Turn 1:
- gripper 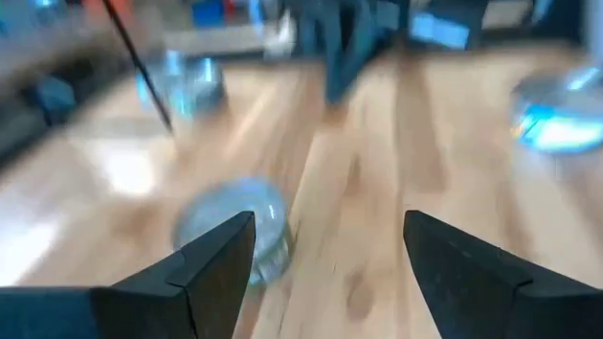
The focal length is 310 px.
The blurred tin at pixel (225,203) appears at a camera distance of 23.4 cm.
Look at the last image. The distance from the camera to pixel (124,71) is 61.8 cm.
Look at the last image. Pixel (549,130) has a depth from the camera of 26.7 cm.
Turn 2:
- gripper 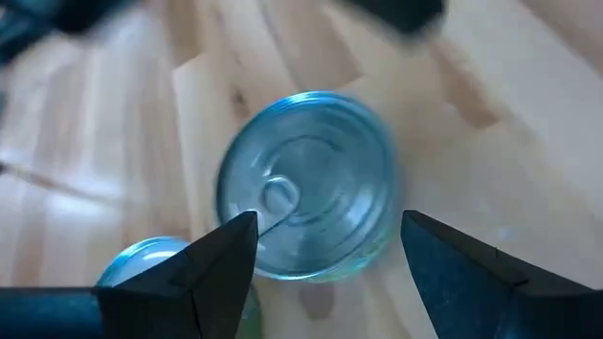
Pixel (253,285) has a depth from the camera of 15.8 cm.
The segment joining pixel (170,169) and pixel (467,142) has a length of 18.4 cm.
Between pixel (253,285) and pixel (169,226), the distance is 7.4 cm.
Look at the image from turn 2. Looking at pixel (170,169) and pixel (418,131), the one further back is pixel (170,169).
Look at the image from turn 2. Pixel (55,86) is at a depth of 33.8 cm.
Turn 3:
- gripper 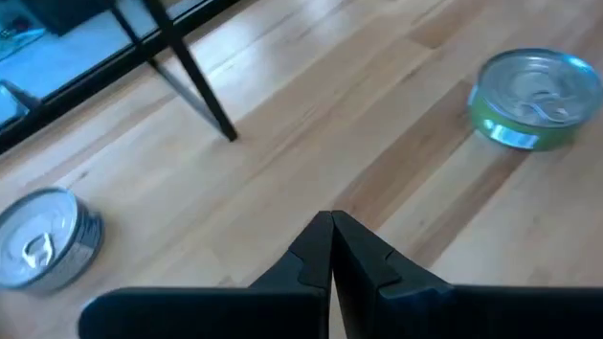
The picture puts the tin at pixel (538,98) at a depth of 23.7 cm.
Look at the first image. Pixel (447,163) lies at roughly 28.9 cm from the camera.
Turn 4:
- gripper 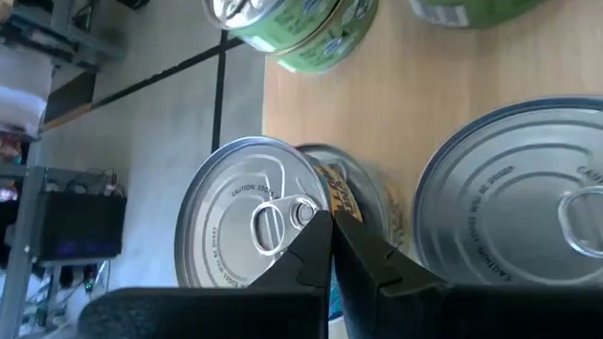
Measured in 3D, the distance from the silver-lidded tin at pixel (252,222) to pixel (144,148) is 267.6 cm.
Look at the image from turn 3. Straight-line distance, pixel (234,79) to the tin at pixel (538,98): 29.1 cm.
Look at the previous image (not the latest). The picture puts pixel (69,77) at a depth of 38.3 cm.
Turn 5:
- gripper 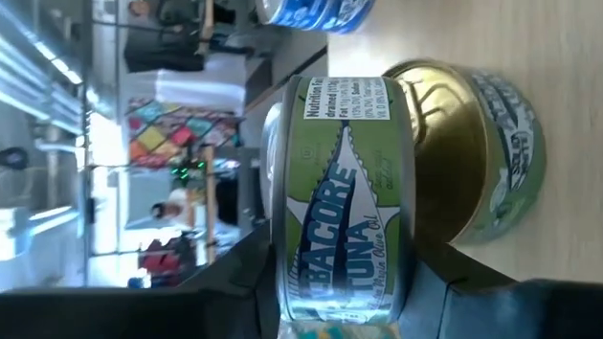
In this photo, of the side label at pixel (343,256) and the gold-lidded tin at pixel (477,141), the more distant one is the gold-lidded tin.
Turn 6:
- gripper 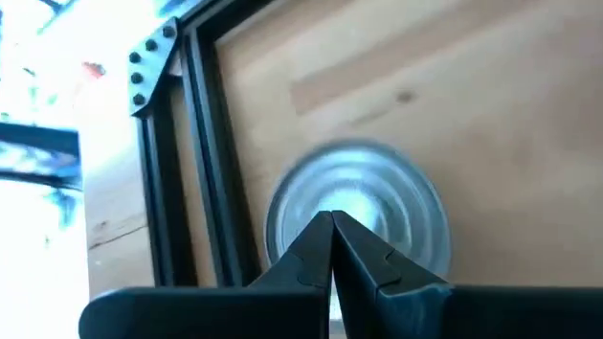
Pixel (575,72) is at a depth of 13.6 cm.
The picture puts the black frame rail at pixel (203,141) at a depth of 22.1 cm.
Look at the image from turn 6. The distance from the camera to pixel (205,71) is 23.1 cm.
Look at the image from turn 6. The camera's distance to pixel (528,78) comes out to 14.4 cm.
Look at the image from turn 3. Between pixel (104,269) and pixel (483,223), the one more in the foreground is pixel (483,223).
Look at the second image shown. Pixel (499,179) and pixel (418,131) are 4.3 cm apart.
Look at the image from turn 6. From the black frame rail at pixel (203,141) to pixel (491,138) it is 17.7 cm.
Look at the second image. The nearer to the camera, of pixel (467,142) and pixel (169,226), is pixel (467,142).
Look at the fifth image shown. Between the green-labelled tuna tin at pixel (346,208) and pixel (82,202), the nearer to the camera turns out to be the green-labelled tuna tin at pixel (346,208).
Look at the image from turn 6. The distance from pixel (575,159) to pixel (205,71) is 22.5 cm.
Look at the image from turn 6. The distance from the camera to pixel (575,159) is 13.1 cm.
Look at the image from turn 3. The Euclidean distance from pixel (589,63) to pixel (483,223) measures 19.9 cm.
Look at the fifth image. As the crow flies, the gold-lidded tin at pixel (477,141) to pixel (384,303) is 6.3 cm.
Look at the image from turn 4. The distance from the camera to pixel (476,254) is 11.4 cm.
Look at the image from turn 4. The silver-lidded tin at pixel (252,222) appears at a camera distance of 13.3 cm.
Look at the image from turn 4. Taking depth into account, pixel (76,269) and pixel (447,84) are 346.3 cm apart.
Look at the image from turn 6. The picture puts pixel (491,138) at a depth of 14.8 cm.
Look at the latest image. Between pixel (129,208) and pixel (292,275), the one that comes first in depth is pixel (292,275).
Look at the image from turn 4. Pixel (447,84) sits 15.2 cm from the camera.
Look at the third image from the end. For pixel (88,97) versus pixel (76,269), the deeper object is pixel (88,97).
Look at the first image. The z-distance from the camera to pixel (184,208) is 29.9 cm.
